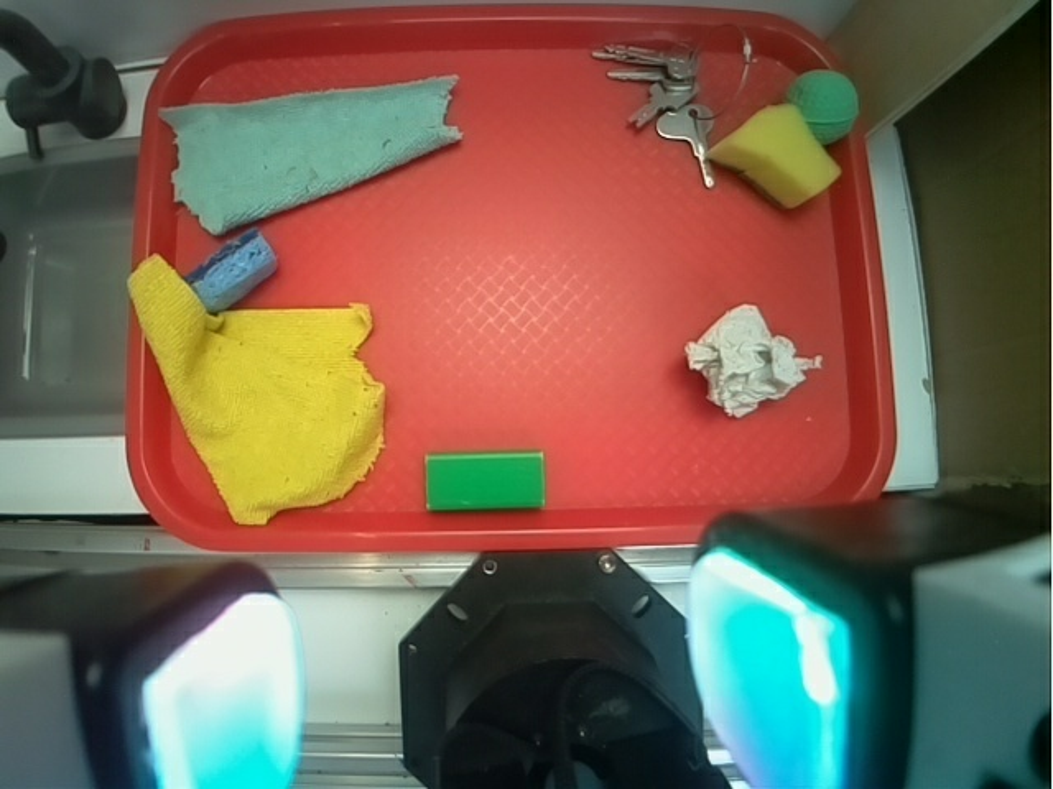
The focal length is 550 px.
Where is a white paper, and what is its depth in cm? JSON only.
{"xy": [746, 357], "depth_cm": 25.7}
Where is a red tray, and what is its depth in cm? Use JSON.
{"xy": [543, 214], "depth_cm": 30.3}
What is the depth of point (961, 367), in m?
0.29
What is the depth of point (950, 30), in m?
0.23
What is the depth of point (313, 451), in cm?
28.4
